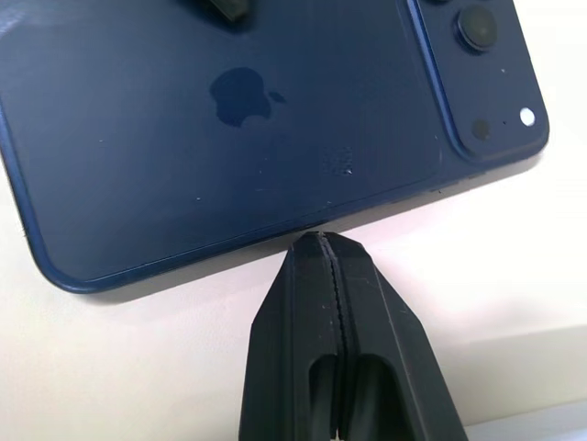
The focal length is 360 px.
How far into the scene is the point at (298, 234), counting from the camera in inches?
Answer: 4.0 inches
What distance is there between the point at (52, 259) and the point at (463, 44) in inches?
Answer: 5.3 inches
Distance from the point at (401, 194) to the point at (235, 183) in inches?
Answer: 2.0 inches
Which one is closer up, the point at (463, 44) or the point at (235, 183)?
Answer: the point at (235, 183)
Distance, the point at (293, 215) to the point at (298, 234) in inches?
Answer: 0.2 inches
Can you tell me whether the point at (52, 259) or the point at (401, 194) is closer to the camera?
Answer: the point at (52, 259)
